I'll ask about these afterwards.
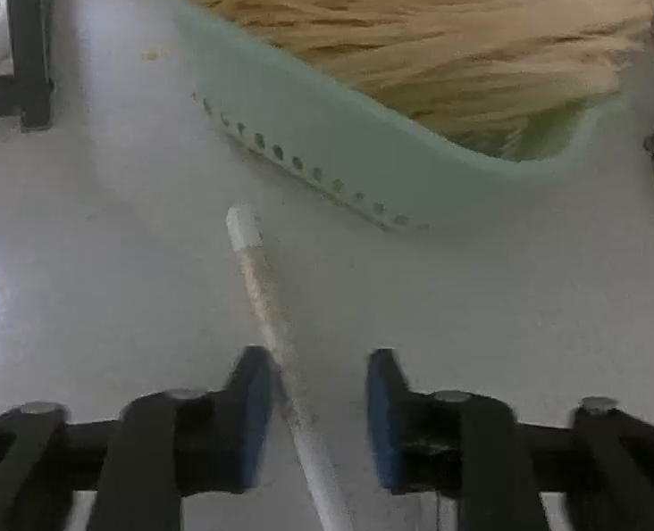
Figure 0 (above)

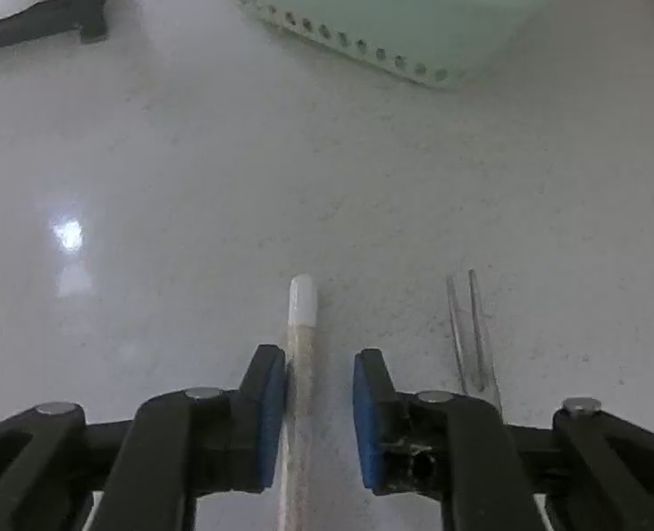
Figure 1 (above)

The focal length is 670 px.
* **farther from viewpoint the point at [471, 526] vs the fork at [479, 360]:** The fork at [479, 360].
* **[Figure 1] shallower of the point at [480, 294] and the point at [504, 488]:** The point at [504, 488].
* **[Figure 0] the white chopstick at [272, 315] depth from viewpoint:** 192 mm.
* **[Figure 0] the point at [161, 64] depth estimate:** 239 mm.
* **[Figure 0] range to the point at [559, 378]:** 205 mm.
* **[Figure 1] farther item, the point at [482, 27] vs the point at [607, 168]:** The point at [607, 168].
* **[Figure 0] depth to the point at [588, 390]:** 205 mm.
